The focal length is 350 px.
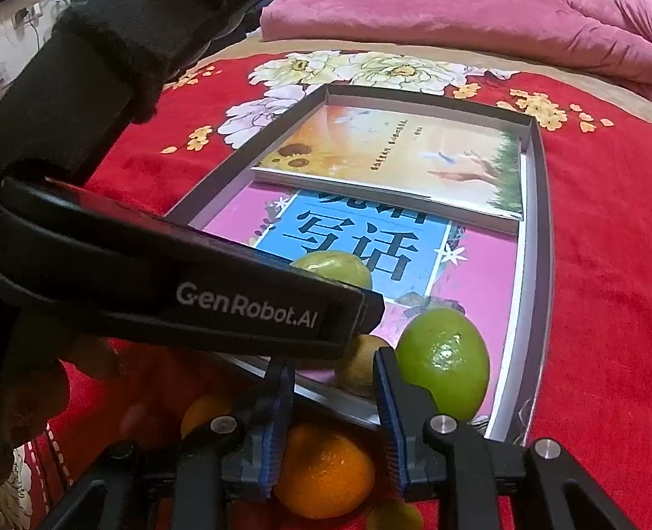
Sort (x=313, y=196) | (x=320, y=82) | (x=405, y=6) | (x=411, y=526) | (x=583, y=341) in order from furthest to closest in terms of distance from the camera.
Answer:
(x=405, y=6), (x=320, y=82), (x=313, y=196), (x=583, y=341), (x=411, y=526)

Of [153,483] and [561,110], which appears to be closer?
[153,483]

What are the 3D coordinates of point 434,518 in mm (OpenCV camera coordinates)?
(43, 104, 110)

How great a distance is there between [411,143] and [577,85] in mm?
406

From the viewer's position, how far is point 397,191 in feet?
0.74

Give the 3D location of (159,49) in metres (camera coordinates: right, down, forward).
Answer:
(-0.032, -0.041, 0.052)

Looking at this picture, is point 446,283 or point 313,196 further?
point 313,196

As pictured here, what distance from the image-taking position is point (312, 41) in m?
0.64

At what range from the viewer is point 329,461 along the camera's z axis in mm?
112

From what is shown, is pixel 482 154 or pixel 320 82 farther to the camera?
pixel 320 82

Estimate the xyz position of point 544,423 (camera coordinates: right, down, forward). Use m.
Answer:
(0.099, 0.072, 0.125)

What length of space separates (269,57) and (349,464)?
582mm

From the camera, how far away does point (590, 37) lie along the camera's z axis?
15.78 inches

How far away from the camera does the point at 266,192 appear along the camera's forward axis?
0.869 feet

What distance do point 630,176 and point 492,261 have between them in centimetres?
19.1

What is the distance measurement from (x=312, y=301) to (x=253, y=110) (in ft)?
1.19

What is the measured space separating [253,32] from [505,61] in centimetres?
148.2

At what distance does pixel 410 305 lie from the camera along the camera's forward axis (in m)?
0.18

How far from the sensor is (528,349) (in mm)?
140

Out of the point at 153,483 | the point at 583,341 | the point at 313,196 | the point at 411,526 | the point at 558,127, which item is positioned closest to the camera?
the point at 153,483

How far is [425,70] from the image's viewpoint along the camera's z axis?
1.326 feet

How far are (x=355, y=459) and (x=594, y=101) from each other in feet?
1.56

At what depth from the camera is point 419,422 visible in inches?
3.10
